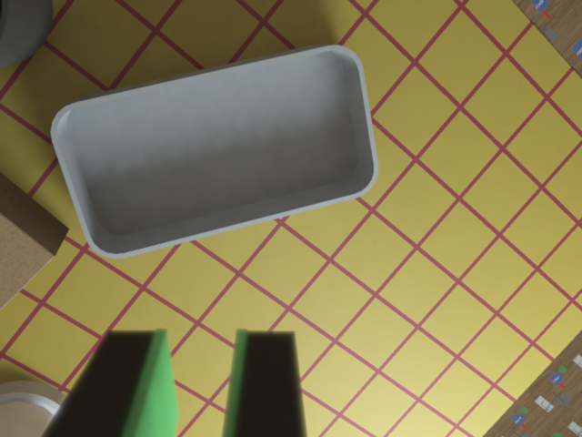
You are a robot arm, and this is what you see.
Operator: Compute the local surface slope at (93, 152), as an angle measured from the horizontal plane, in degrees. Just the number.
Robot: 0
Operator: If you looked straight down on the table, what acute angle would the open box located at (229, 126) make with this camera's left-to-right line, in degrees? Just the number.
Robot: 12
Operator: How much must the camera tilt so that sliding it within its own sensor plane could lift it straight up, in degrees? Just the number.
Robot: 70
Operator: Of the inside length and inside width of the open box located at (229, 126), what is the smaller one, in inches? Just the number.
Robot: 4
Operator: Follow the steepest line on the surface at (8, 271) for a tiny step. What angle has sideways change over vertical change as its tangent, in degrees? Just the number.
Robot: 90
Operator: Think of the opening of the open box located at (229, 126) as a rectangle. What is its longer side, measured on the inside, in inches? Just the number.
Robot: 8
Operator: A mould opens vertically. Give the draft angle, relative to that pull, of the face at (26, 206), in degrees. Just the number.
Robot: 0
